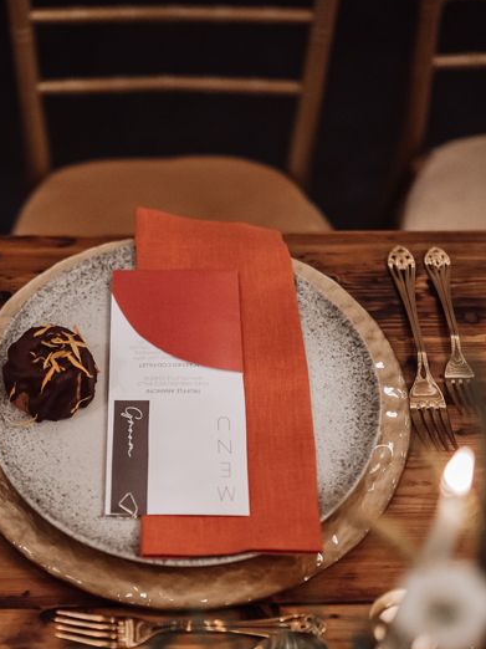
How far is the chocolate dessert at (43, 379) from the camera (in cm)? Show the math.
Edges: (51, 324), (51, 421)
Real size ≈ 8.5 cm
Apparent size = 421 − 324 = 97 px
Focal length ≈ 790 px
Depth = focal length × real size ÷ apparent size = 790 × 8.5 ÷ 97 = 69.2 cm
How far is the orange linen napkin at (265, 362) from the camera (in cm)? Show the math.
Edges: (222, 222), (230, 555)
Real size ≈ 30.8 cm
Apparent size = √((230 − 222)² + (555 − 222)²) = 333 px
Depth = focal length × real size ÷ apparent size = 790 × 30.8 ÷ 333 = 73.1 cm
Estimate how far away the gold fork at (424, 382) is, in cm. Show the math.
Edges: (393, 247), (439, 451)
Real size ≈ 20.1 cm
Apparent size = √((439 − 393)² + (451 − 247)²) = 209 px
Depth = focal length × real size ÷ apparent size = 790 × 20.1 ÷ 209 = 76.0 cm
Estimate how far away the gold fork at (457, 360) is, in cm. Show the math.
Edges: (433, 246), (466, 409)
Real size ≈ 17.0 cm
Apparent size = √((466 − 433)² + (409 − 246)²) = 166 px
Depth = focal length × real size ÷ apparent size = 790 × 17.0 ÷ 166 = 80.9 cm
